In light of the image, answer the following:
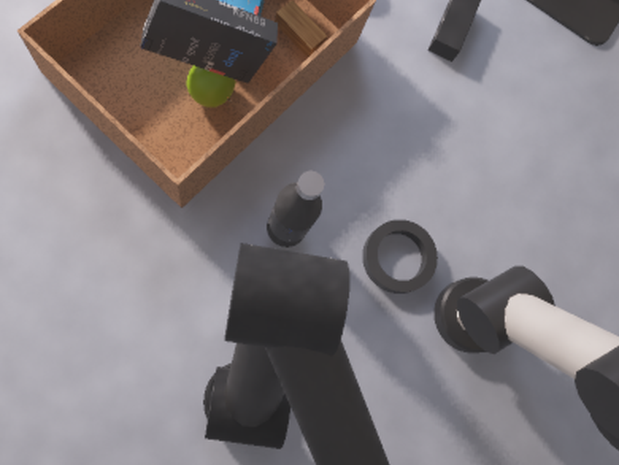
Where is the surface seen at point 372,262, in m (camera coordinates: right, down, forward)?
(0.092, 0.045, 0.892)

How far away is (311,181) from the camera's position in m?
0.685

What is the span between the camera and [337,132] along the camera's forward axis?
0.953 meters

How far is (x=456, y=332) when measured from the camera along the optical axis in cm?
87.8

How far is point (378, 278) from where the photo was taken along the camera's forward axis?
88.8cm

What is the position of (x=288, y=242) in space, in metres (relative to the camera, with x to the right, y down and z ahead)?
(-0.032, 0.014, 0.862)

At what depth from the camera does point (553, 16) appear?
1057mm

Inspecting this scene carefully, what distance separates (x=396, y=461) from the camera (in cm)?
86.0

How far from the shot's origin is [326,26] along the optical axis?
3.238 feet

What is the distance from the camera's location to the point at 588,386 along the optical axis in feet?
2.065
